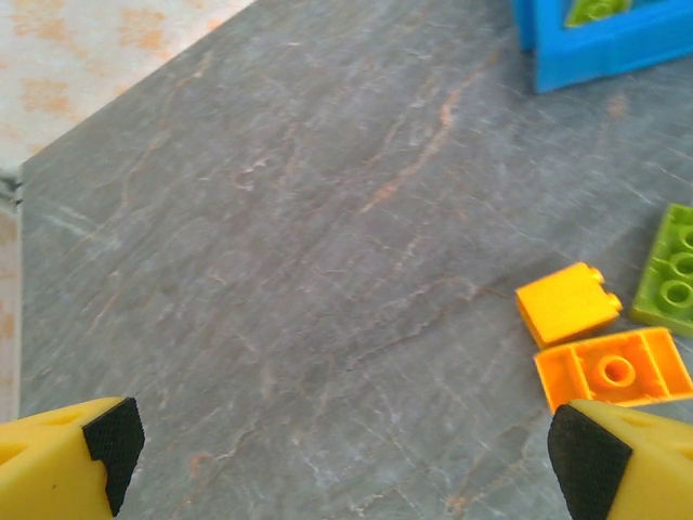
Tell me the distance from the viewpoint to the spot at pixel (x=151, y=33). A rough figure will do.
Depth: 0.48 metres.

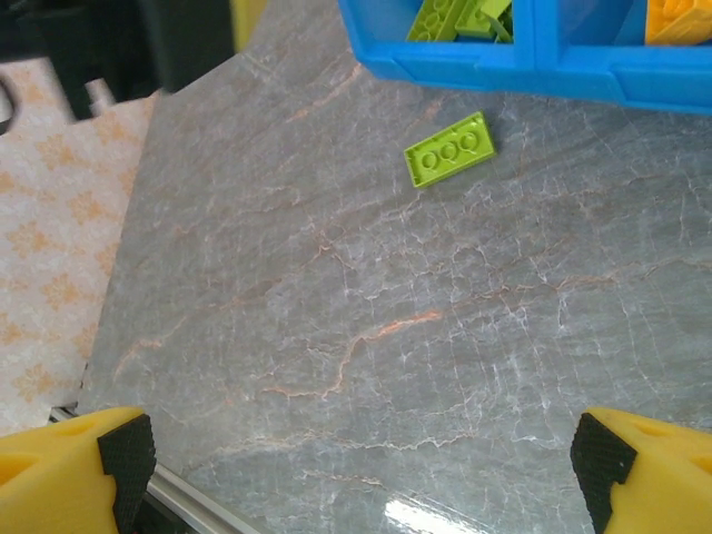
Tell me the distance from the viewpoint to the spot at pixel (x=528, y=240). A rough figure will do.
Depth: 0.28 metres.

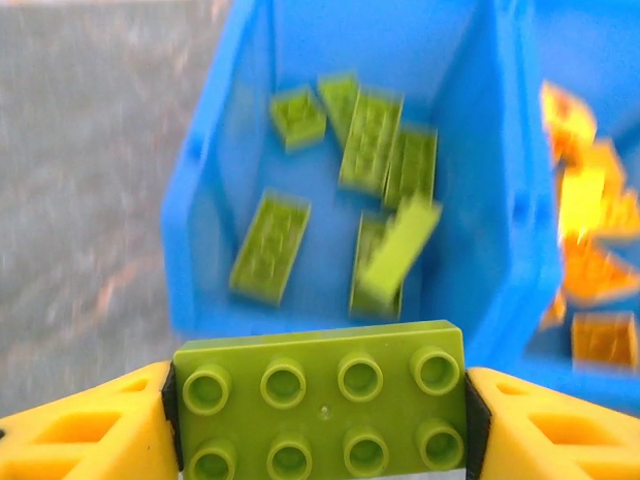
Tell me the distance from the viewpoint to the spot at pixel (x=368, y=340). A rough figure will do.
Depth: 0.09 metres.

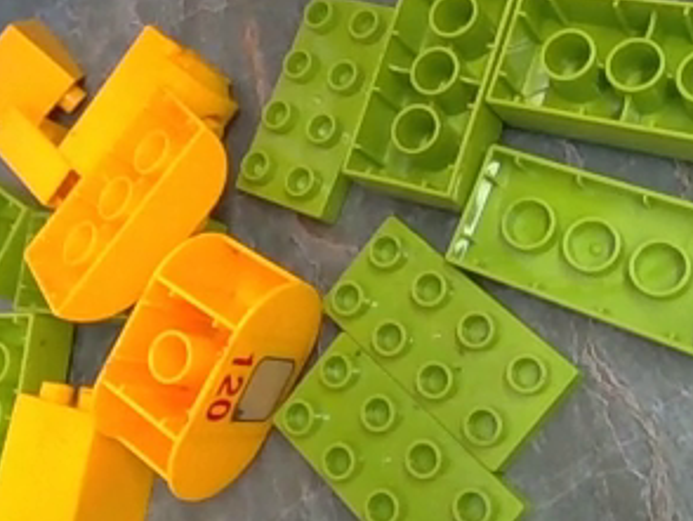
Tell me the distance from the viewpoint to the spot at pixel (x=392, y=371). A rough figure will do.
Depth: 0.24 metres.

